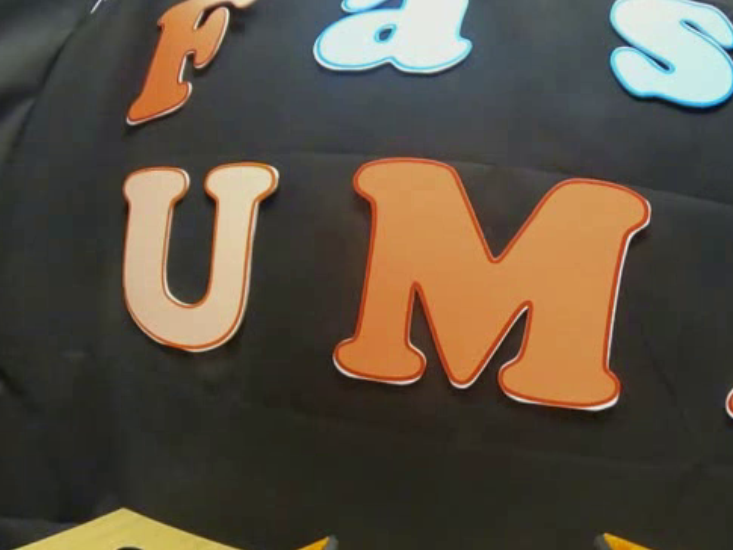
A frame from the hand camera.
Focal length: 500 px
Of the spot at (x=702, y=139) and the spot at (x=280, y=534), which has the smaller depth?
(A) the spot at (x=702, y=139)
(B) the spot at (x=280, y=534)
A
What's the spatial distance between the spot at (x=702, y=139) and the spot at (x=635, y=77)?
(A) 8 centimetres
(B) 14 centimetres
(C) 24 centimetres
B
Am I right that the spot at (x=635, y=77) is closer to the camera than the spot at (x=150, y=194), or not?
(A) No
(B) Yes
B
